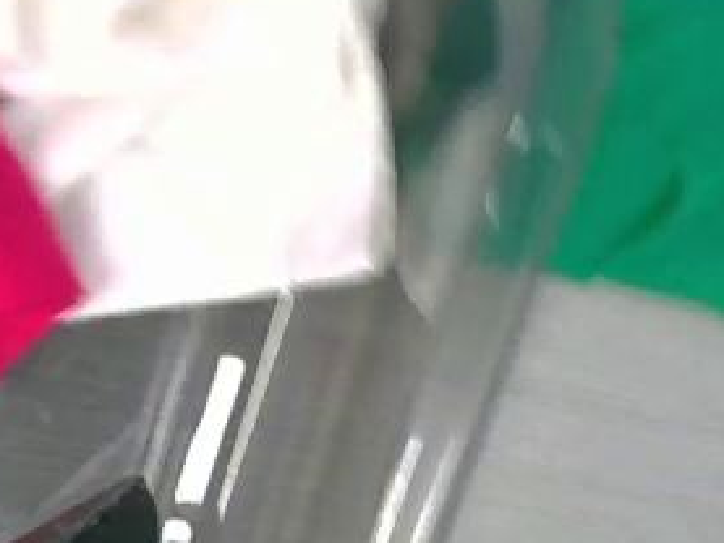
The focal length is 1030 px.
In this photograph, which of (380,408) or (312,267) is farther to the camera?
(380,408)

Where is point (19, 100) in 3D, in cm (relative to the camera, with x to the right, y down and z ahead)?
(-8.0, -3.9, 25.8)

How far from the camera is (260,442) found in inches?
11.65

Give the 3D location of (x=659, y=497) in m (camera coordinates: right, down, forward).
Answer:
(0.092, 0.069, 0.304)

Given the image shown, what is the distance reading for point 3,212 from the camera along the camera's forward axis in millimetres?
249

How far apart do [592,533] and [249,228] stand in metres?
0.139

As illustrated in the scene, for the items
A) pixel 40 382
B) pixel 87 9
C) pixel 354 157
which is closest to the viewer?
pixel 87 9

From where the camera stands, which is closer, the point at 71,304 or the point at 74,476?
the point at 71,304

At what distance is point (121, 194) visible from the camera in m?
0.269

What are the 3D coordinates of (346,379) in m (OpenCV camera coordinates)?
(-0.004, 0.031, 0.294)

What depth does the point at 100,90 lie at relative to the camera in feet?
0.839

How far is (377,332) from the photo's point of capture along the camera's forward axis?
0.958 feet

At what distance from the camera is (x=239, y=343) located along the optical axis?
0.291 m

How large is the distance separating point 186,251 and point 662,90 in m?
0.134

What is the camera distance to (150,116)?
0.262 metres

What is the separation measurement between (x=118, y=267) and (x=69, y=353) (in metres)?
0.034

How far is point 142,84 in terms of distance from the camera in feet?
0.838

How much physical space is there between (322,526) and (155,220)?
0.101 meters

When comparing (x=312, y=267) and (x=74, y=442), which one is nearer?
(x=312, y=267)

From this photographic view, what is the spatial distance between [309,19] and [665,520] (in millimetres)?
181

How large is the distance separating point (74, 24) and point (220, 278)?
69 mm

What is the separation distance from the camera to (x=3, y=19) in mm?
238

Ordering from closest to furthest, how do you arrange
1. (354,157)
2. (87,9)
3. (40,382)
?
(87,9) → (354,157) → (40,382)
